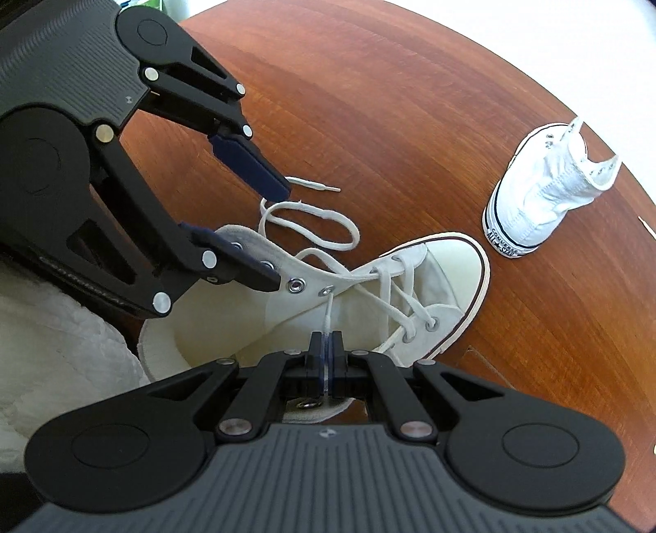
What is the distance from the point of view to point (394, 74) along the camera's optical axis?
0.362m

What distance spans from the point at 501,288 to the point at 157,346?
0.917 feet

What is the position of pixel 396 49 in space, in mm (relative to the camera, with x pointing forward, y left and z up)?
(388, -111, 338)

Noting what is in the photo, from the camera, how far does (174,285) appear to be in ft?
0.347

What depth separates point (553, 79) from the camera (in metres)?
0.356

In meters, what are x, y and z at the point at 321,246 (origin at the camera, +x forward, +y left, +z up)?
(0.269, 0.004, 0.016)

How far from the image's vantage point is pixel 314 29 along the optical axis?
1.346ft

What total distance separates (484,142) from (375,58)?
204mm

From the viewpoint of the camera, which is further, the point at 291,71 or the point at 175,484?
the point at 291,71

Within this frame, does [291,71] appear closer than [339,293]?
No

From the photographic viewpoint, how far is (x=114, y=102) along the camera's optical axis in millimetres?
81

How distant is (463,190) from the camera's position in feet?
0.967

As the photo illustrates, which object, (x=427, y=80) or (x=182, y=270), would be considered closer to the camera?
(x=182, y=270)

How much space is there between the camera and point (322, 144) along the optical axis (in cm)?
31.3

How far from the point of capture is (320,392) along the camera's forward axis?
10.3 centimetres

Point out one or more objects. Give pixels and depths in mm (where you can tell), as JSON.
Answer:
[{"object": "white fluffy cloth", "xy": [49, 349]}, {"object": "cream high-top shoe", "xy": [443, 267], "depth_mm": 217}]

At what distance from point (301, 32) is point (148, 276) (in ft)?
1.657
